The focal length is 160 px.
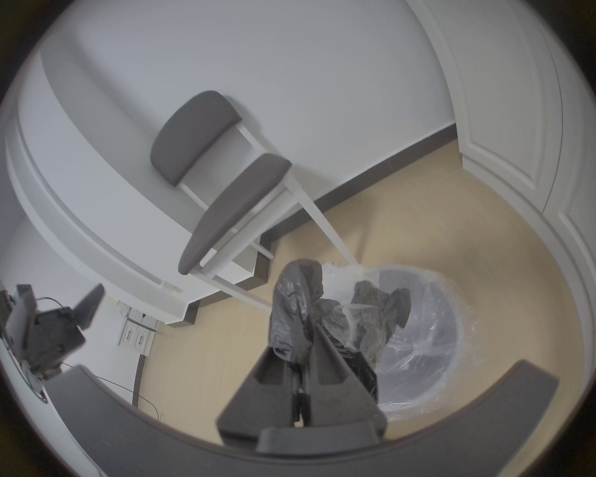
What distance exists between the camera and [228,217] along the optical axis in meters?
0.311

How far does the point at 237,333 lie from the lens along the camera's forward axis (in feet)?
2.343

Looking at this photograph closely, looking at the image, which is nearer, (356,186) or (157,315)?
(356,186)

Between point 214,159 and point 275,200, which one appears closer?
point 275,200

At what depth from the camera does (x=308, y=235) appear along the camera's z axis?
0.827 metres

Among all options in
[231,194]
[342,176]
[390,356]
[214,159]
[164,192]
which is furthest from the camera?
[342,176]

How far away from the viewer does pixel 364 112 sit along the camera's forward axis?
519mm

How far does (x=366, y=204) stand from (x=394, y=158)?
27.3 centimetres

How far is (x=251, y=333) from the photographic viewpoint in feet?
2.168

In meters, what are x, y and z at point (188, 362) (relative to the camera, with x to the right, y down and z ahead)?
(-0.761, 0.857, 0.808)

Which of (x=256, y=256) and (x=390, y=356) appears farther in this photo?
(x=256, y=256)

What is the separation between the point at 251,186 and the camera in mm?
318

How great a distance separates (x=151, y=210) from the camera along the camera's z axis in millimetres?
465

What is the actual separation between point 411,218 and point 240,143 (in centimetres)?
73.3

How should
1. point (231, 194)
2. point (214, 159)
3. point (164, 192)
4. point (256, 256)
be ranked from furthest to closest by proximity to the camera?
1. point (256, 256)
2. point (214, 159)
3. point (164, 192)
4. point (231, 194)

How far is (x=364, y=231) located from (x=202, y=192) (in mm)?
769

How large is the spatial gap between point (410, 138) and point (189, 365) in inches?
72.51

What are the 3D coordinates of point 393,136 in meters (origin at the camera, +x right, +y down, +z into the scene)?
(0.431, -0.463, 0.580)

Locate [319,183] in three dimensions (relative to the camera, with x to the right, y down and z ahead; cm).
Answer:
(10.3, -26.8, 75.0)

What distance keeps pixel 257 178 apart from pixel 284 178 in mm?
64

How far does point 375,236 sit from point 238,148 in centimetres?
65.7

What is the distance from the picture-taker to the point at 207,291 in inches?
35.49

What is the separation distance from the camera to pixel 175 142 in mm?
452
